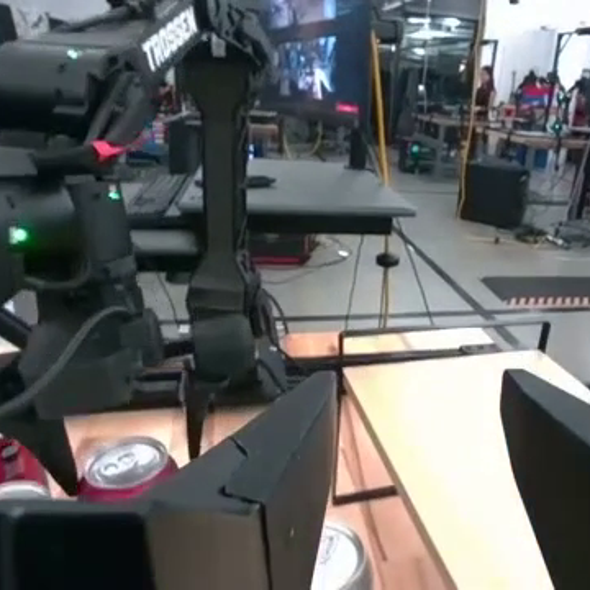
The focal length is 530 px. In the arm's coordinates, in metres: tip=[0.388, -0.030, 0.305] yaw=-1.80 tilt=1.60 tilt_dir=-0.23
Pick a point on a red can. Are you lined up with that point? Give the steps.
Red can: pixel (128, 466)
Spot straight below the gripper: below the image
Offset right in the image ≈ -0.163 m
Offset up in the image ≈ 0.203 m
Image right, in the arm's axes = (cos(yaw), sin(yaw)) = (cos(-1.80), sin(-1.80)) = (-0.227, -0.974)
Image up, in the arm's axes = (-sin(yaw), cos(yaw)) = (0.974, -0.227)
Move = offset right × image right + offset up × image up = -0.163 × (-0.227, -0.974) + 0.203 × (0.974, -0.227) = (0.235, 0.113) m
New position = tip + move = (0.388, -0.030) + (0.235, 0.113) = (0.623, 0.083) m
Distance to move = √(0.235² + 0.113²) = 0.261 m
Lined up (within 0.02 m)? 0.261 ≥ 0.02, so no
